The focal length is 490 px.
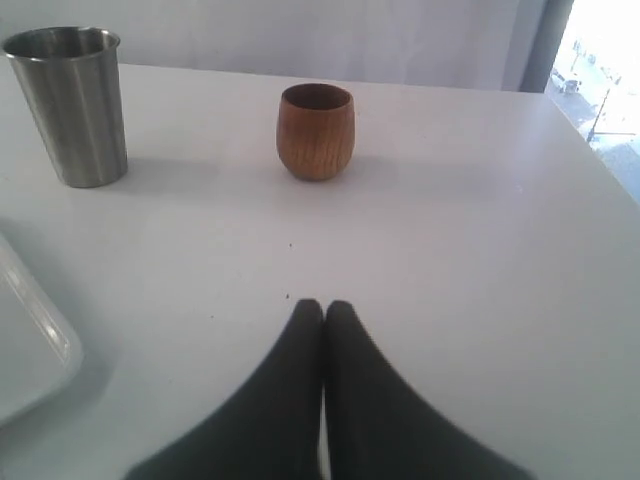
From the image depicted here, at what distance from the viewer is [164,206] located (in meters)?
0.44

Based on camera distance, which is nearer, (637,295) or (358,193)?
(637,295)

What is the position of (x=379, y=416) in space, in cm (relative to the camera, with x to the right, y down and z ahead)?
(0.9, 2.8, 7.0)

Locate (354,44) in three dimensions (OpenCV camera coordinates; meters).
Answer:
(0.053, -0.259, 0.734)

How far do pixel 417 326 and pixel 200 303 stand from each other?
152 millimetres

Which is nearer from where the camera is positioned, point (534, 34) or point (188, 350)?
point (188, 350)

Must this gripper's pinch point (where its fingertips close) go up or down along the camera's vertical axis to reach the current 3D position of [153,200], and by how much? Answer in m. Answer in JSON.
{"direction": "up", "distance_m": 0.051}

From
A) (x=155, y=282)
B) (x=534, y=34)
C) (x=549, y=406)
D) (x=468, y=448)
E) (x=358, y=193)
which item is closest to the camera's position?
(x=468, y=448)

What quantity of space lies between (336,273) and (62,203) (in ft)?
0.83

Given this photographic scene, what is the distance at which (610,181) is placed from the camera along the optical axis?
51.6 centimetres

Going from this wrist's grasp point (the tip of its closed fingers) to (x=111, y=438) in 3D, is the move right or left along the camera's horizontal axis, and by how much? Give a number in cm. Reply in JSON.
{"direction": "left", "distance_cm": 11.2}

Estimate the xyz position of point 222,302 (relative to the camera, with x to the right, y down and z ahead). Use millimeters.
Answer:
(-68, 59, 349)

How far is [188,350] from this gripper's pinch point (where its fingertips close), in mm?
217

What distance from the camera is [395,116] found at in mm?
628

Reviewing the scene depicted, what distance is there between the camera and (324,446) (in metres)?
0.26

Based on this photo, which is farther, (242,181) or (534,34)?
(534,34)

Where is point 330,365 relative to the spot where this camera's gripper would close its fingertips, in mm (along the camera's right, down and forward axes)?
(1, -6, -25)

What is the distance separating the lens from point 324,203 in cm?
45.7

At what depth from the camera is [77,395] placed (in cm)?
28.4

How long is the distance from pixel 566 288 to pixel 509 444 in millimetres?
152

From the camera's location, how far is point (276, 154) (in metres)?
0.53

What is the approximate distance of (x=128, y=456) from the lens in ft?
0.84

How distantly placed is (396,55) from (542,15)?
0.23 m

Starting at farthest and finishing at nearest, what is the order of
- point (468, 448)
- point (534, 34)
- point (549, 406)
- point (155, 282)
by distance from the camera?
point (534, 34) → point (155, 282) → point (549, 406) → point (468, 448)

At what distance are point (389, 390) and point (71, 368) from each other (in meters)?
0.27

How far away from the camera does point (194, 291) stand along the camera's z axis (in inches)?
14.04

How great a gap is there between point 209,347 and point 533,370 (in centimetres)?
20.6
